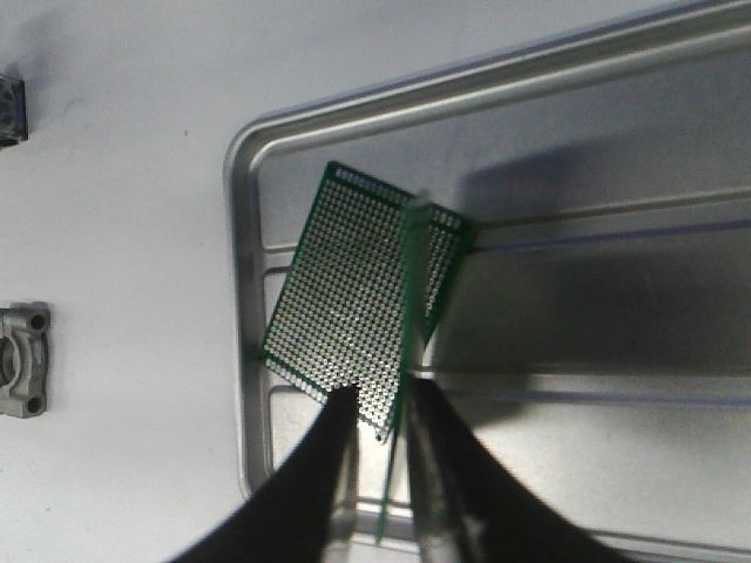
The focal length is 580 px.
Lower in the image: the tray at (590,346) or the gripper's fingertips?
The gripper's fingertips

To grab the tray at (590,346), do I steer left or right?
Right

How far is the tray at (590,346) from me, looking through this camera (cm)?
16.4 centimetres

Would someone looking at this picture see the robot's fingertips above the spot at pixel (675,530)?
Yes

